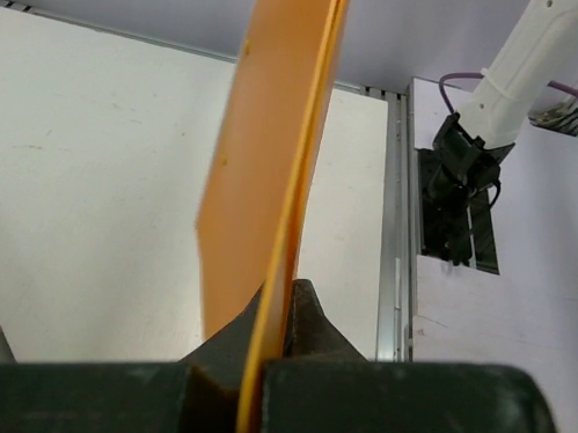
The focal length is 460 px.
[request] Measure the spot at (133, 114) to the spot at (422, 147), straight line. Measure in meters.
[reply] Roughly 0.442 m in a straight line.
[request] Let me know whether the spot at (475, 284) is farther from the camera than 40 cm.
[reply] Yep
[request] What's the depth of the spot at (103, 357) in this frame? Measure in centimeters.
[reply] 45.4 cm from the camera.
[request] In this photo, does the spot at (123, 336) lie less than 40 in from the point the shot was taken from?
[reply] Yep
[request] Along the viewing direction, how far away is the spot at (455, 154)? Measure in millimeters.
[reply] Roughly 554 mm from the viewpoint.
